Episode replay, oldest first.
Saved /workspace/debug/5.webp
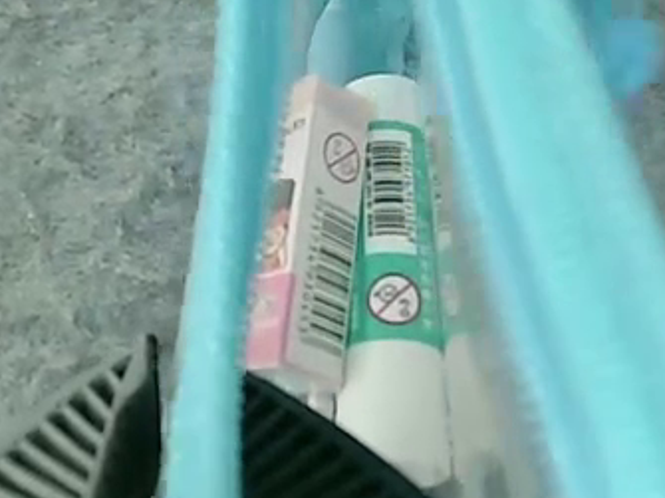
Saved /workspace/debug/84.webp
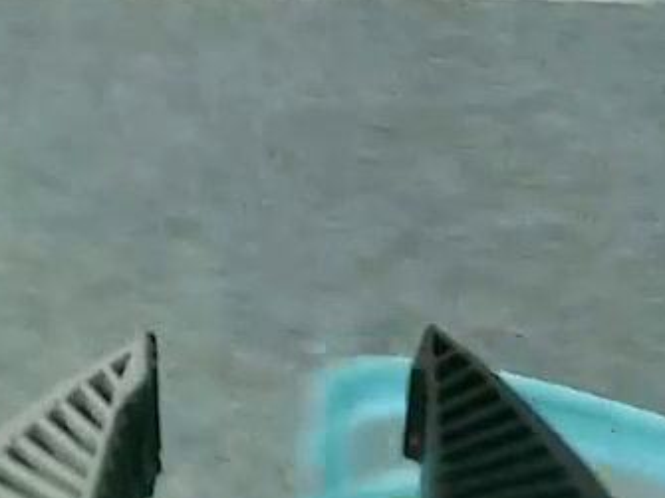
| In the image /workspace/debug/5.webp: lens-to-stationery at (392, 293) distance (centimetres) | 16 |
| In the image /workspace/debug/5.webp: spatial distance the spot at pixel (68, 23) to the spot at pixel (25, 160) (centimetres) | 4 |
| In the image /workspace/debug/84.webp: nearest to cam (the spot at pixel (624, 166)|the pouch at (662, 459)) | pouch at (662, 459) |
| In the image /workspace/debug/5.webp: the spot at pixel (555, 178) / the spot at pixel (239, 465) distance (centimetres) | 5 |
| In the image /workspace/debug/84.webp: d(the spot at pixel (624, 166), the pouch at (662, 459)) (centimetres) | 12 |
